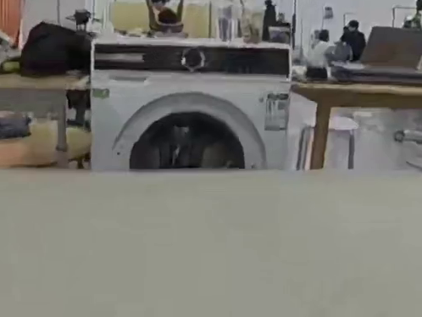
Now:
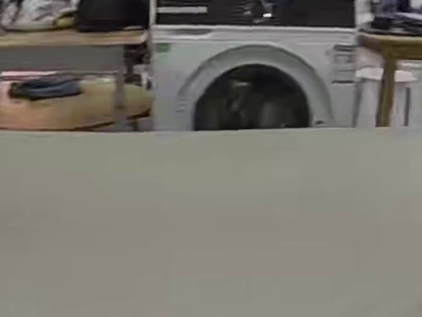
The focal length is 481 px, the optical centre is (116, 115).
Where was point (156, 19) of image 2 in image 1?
[95, 65]
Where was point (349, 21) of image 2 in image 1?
[283, 70]
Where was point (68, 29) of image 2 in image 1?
[13, 72]
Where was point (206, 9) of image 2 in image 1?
[142, 57]
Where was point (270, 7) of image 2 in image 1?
[205, 56]
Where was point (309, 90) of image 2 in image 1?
[243, 136]
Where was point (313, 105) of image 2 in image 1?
[246, 150]
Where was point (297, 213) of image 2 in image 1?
[203, 244]
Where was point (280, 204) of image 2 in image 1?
[190, 237]
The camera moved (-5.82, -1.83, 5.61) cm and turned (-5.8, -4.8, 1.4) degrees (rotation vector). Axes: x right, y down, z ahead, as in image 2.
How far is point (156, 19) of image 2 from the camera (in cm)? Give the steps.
Same point in image 1: (95, 65)
Lens distortion: small
With the camera's turn undone = (95, 65) rotated by (5.8, 4.8, -1.4) degrees = (134, 15)
Parallax in x = 134 - 156 = -22 px
Pixels from centre = 134 - 116 = 18 px
Depth = (focal length · move right - pixels from centre · move ahead) / parallax = (481 · (-5.82) - 18 · 5.61) / (-22) = (-2799.42 - 100.98) / (-22) = -2900.4 / (-22) = 131.8 cm
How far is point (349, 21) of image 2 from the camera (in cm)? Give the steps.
Same point in image 1: (283, 70)
Lens distortion: too large to triangulate
Depth ≈ 121.2 cm
